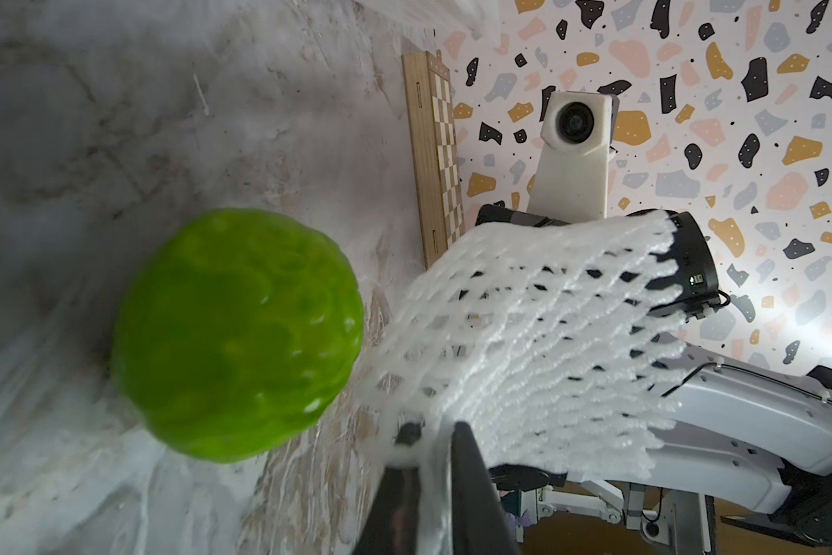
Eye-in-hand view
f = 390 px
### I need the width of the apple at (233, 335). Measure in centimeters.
I'd put it at 6.4 centimeters.

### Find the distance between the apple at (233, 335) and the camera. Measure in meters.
About 0.102 meters.

